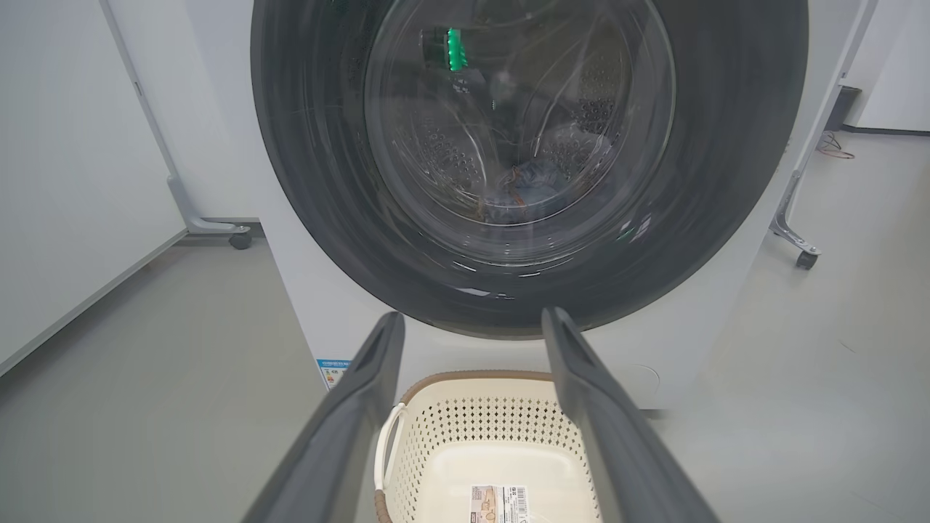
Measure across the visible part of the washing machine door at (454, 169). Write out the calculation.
Real span ≈ 48.8 cm
Edges: (274, 169), (774, 169)
Apparent span = 774 − 274 = 500 px
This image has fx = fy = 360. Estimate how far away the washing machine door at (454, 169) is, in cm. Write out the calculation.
Depth = focal length × real span / apparent span = 360 × 48.8 / 500 = 35.1 cm
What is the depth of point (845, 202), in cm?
142.3
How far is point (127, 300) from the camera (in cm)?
84.8
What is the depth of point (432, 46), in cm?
34.3
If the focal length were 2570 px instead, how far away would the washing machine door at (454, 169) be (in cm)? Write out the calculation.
Depth = focal length × real span / apparent span = 2570 × 48.8 / 500 = 250.8 cm
